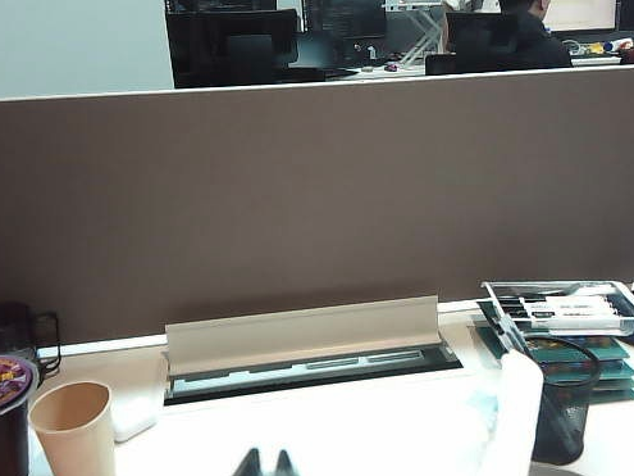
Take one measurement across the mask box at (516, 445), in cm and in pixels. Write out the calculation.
True size ≈ 2.0 cm
Endpoints: (491, 439), (533, 450)
Apparent size = √((533 − 491)² + (450 − 439)²) = 43 px
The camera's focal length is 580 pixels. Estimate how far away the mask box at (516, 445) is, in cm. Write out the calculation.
Distance = focal length × true size ÷ apparent size = 580 × 2.0 ÷ 43 = 27.0 cm
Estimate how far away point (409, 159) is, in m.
0.750
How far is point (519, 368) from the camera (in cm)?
31.5
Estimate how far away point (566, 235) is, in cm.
83.4
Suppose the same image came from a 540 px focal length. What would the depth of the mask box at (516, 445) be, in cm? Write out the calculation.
Distance = focal length × true size ÷ apparent size = 540 × 2.0 ÷ 43 = 25.1 cm
